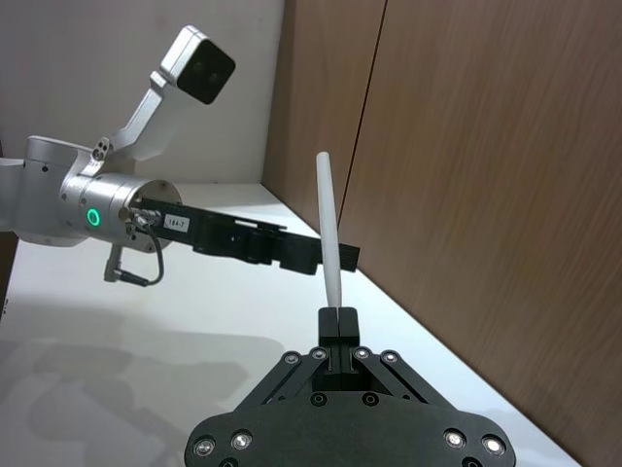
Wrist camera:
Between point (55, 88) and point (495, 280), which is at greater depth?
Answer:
point (55, 88)
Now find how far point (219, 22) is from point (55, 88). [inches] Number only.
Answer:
13.1
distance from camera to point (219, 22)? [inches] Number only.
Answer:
29.9
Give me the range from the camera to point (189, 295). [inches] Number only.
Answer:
20.3
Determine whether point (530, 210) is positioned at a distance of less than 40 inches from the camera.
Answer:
yes
